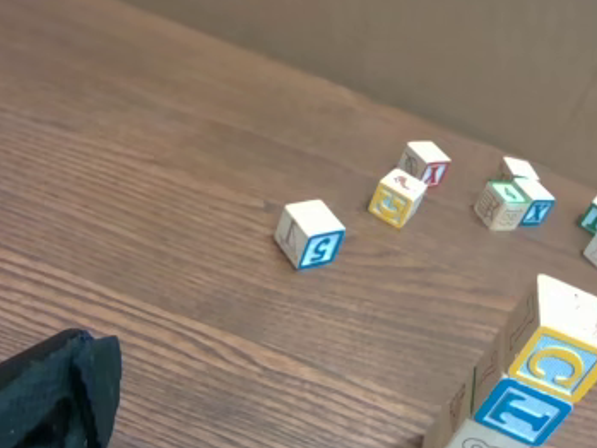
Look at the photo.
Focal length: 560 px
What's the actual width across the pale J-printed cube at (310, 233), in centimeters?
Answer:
Probably around 4.7 centimeters.
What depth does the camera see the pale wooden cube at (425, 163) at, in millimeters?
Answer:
It's 476 millimeters away.
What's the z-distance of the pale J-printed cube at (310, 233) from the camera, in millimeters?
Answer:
339 millimeters or so.
